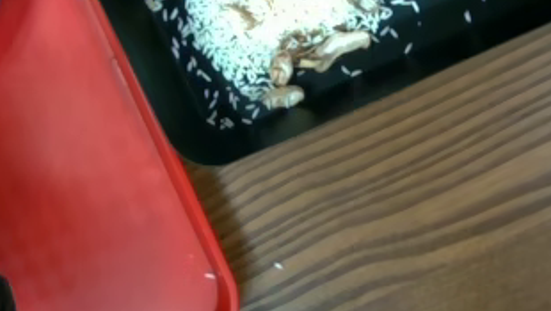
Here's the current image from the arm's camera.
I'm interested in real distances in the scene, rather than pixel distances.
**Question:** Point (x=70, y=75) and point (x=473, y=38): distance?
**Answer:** 22.8 cm

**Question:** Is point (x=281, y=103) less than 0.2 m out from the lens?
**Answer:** no

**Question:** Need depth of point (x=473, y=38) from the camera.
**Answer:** 29.7 cm

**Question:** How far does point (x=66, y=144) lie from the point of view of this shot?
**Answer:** 34.9 cm

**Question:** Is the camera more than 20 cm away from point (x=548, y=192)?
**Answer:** yes

